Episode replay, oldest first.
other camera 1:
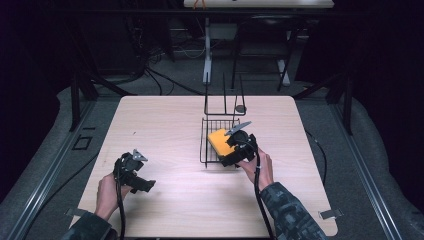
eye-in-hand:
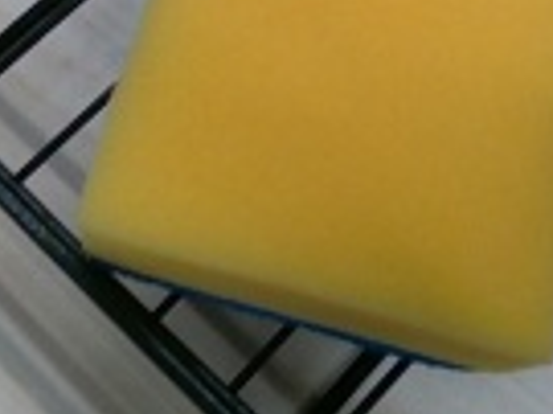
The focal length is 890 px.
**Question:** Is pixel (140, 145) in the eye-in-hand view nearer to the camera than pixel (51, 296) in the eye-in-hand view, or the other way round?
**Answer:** pixel (140, 145) in the eye-in-hand view

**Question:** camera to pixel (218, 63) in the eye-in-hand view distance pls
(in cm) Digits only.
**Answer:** 13.2

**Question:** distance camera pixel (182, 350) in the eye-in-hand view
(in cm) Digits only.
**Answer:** 14.5

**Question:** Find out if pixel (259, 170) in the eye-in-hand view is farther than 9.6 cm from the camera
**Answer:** yep

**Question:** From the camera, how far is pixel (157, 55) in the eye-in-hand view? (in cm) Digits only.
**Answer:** 13.1

